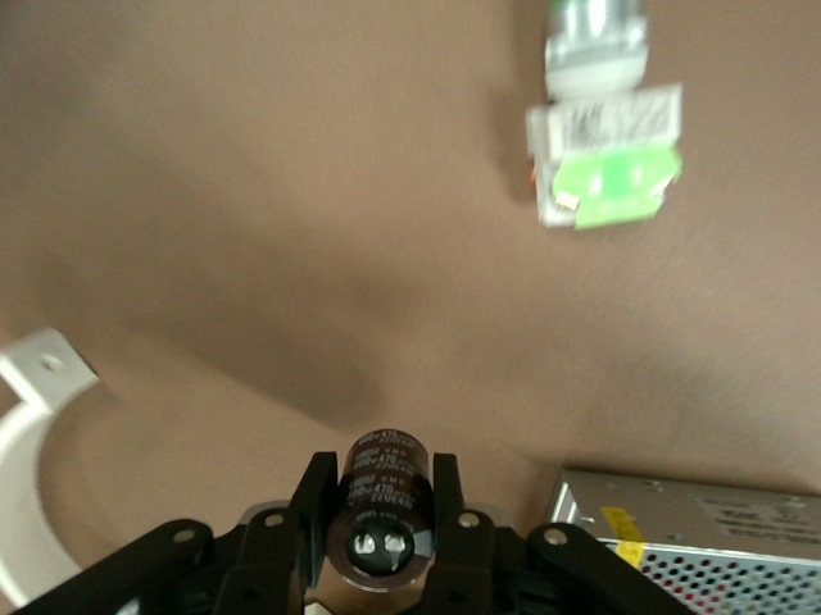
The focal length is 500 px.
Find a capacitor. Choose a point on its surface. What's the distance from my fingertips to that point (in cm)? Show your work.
Where the fingertips would meet: pixel (383, 500), depth ≈ 16.4 cm
Capacitor: pixel (380, 532), depth ≈ 12.5 cm
Forward = object depth − fingertip depth = 12.5 − 16.4 = -3.9 cm
Right of the fingertips ≈ 0.2 cm
Down from the fingertips ≈ -0.7 cm
Total distance = √(forward² + right² + down²) = √((-3.9)² + 0.2² + (-0.7)²) = 4.0 cm
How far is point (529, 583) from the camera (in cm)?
10.6
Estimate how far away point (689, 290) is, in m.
0.186
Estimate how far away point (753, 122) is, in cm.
16.4
